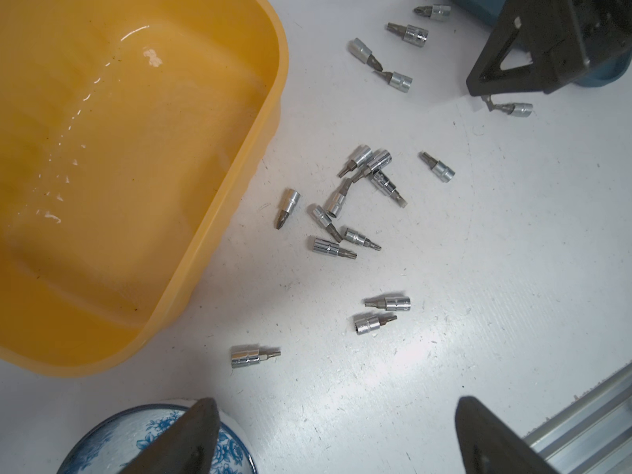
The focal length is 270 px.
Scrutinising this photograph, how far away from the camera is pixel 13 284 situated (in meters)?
0.18

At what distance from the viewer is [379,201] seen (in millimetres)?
239

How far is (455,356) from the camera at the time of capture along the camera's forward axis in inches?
9.06

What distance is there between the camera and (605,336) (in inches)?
9.82

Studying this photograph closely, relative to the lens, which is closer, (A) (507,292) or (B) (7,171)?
(B) (7,171)

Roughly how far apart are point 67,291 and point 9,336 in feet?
0.19

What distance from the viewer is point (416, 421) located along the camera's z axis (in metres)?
0.22

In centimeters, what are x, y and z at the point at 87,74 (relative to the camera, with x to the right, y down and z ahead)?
(-18.0, -12.0, 21.0)

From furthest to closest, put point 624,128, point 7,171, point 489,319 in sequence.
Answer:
point 624,128 → point 489,319 → point 7,171

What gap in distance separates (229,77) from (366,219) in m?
0.17

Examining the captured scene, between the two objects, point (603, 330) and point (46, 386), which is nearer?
point (46, 386)

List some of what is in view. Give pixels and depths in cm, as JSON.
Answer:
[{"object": "yellow storage box", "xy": [85, 185], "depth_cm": 21.0}, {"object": "blue-and-white patterned bowl", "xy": [119, 442], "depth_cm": 16.5}]

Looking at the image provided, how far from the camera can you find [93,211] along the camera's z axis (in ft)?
0.68

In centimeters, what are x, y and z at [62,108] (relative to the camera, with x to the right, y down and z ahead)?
(-19.5, -9.2, 20.4)

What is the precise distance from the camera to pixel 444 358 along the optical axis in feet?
0.75

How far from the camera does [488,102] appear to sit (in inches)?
10.29

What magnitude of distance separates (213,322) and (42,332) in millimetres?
99

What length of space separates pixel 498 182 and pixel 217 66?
0.27 meters
